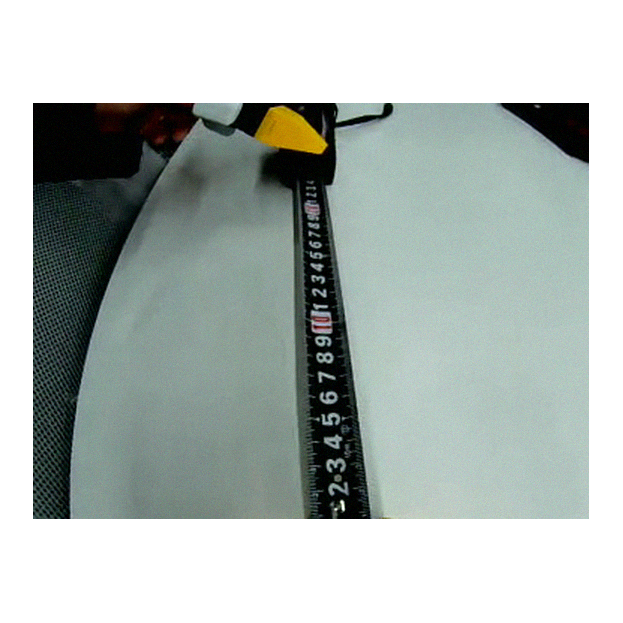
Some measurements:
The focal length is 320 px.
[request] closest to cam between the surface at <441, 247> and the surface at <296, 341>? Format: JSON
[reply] {"estimate": "surface at <296, 341>"}
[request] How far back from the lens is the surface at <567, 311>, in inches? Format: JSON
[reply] {"estimate_in": 6.4}
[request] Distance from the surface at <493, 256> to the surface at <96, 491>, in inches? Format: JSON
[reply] {"estimate_in": 11.6}
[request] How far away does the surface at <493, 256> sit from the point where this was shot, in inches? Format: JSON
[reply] {"estimate_in": 7.6}
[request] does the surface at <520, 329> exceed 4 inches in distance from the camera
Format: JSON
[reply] {"estimate": true}
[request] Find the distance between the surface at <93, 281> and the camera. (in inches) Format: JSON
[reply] {"estimate_in": 9.5}
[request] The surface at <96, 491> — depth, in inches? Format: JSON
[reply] {"estimate_in": 5.2}
